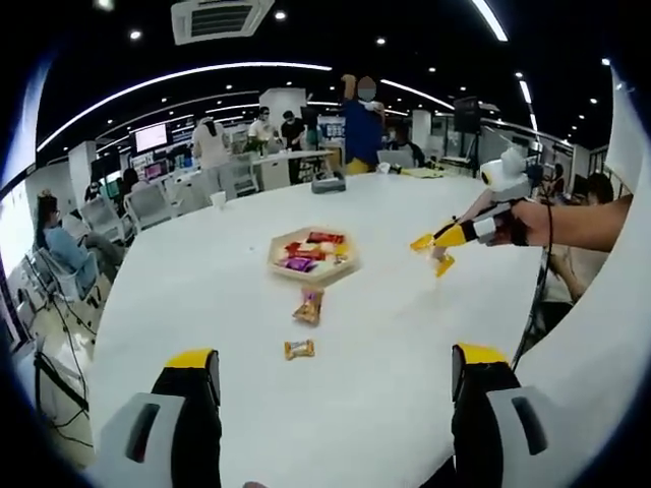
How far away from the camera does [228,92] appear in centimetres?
390.1

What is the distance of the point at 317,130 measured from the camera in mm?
3746

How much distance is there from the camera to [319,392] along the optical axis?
230 mm

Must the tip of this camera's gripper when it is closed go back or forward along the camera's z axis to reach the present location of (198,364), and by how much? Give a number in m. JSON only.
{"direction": "back", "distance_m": 0.048}

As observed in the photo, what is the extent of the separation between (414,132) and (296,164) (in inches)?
148.28

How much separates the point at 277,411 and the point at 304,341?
11.9cm

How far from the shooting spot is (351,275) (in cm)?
44.5

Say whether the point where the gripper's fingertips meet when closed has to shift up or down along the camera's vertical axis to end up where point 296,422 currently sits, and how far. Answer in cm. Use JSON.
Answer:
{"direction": "down", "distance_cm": 15.4}

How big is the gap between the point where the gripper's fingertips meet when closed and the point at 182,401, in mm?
91

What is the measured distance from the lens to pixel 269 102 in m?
4.535

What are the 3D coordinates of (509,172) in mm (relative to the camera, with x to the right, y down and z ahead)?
(236, -103, 200)

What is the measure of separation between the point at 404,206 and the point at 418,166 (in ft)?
3.661

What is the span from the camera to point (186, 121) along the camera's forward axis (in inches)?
167.19

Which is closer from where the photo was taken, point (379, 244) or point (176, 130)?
point (379, 244)

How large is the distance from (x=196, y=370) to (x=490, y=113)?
6950 mm

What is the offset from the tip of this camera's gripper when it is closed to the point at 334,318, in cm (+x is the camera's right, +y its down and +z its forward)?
(0.7, 6.3, 22.0)

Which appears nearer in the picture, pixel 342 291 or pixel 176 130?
pixel 342 291

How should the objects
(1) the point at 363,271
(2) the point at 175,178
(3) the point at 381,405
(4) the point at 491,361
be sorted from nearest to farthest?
(4) the point at 491,361
(3) the point at 381,405
(1) the point at 363,271
(2) the point at 175,178

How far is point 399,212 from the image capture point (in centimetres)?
74.1

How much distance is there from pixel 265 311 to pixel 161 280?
1.105 ft

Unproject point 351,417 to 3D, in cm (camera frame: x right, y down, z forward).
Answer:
(2.4, 19.9, 19.8)

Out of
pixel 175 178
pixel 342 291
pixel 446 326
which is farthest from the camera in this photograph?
pixel 175 178

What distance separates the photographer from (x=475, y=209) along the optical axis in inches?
9.82

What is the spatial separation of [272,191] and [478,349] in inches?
43.59

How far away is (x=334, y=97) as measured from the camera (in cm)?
492.6

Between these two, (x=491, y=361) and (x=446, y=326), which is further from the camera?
(x=446, y=326)

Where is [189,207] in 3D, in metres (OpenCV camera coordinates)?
(-1.672, -0.495, 2.114)
